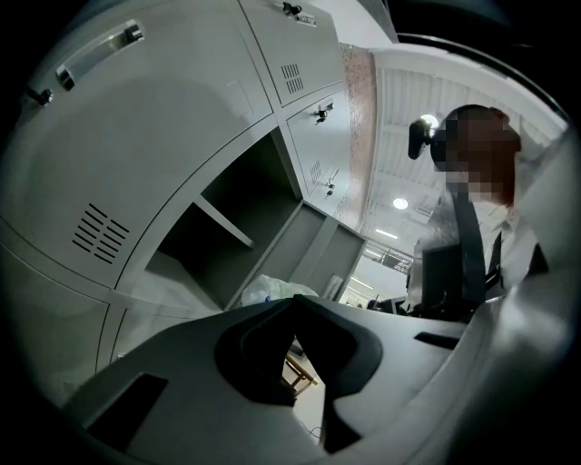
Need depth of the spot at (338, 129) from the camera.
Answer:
46.7 centimeters.
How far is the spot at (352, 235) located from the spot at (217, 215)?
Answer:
40.5 centimeters.
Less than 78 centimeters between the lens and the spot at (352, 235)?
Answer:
Yep.
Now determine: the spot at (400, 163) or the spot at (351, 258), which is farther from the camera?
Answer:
The spot at (400, 163).
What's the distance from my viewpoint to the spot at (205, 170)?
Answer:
18.5 centimeters.
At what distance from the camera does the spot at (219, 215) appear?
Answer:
28.8 centimeters.
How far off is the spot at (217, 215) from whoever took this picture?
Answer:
28.4 centimeters.
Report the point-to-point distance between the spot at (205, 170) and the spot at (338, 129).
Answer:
53.7 centimeters.
